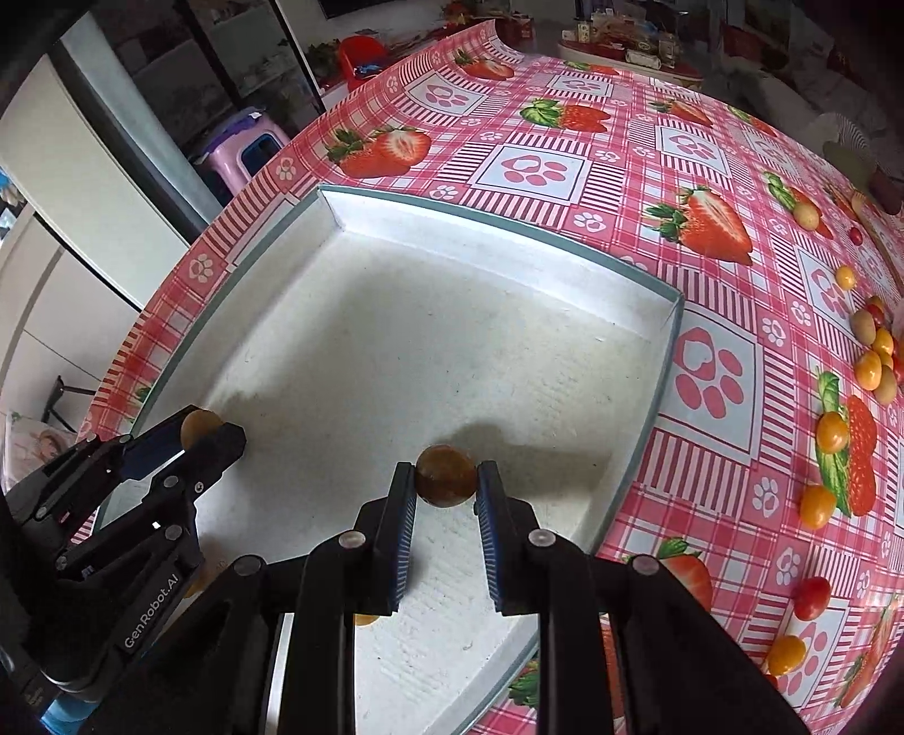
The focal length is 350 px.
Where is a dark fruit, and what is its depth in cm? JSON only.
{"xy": [444, 473], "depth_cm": 11.4}
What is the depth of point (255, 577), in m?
0.06
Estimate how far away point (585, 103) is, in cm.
24.7
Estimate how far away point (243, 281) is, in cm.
17.1
